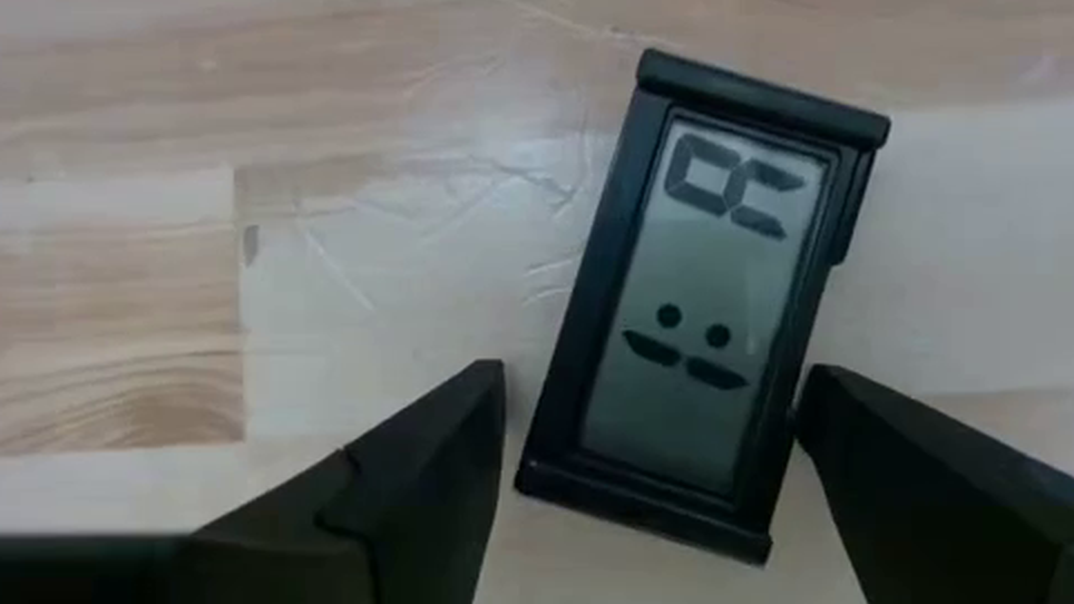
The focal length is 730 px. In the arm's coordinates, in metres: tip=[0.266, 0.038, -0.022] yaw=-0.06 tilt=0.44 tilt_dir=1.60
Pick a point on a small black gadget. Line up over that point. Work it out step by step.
Small black gadget: at (714, 299)
Going straight down, the gripper lands at: (661, 390)
Gap right in the image: about 0.006 m
Gap up in the image: about 0.013 m
Image right, in the arm's axes = (cos(yaw), sin(yaw)) = (cos(-0.06), sin(-0.06)) = (0.998, -0.060)
Image up, in the arm's axes = (-sin(yaw), cos(yaw)) = (0.060, 0.998)
Move = gap right * image right + gap up * image up = 0.006 * (0.998, -0.060) + 0.013 * (0.060, 0.998) = (0.007, 0.013) m
New position = tip + move = (0.266, 0.038) + (0.007, 0.013) = (0.273, 0.051) m
Length of the move = sqrt(0.007^2 + 0.013^2) = 0.015 m
Lined up before the move (within 0.02 m)? 0.015 < 0.02, so yes
